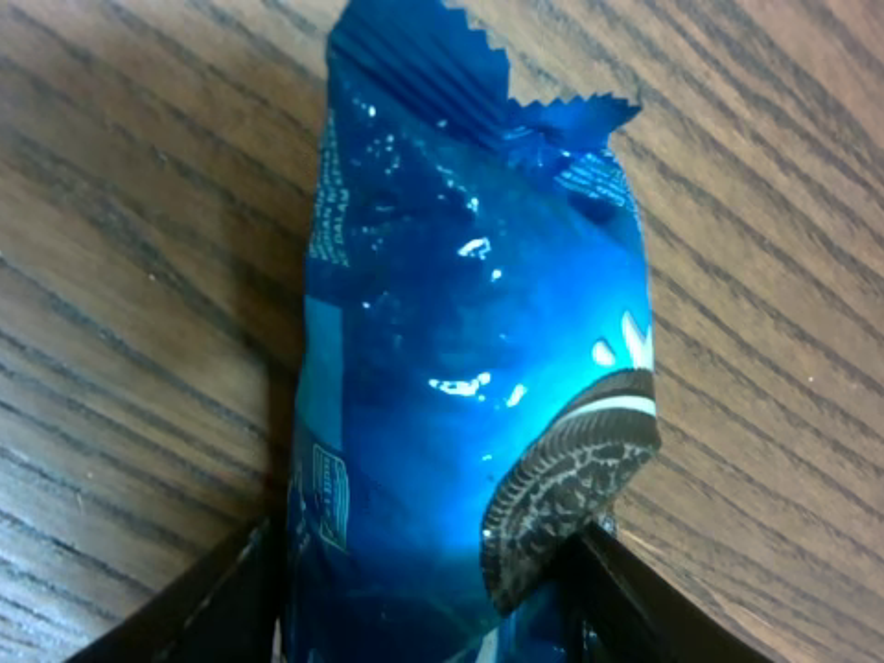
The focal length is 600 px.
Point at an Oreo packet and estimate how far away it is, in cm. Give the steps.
Pixel: (476, 430)
Opposite edges: (306, 327), (653, 350)
Apparent size = sqrt((653 - 306)**2 + (350 - 327)**2) = 348 px
True size ~ 4.2 cm
Distance from the camera = focal length * true size / apparent size = 600 * 4.2 / 348 = 7.2 cm
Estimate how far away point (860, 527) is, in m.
0.144
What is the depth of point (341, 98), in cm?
6.3
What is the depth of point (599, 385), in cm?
7.0
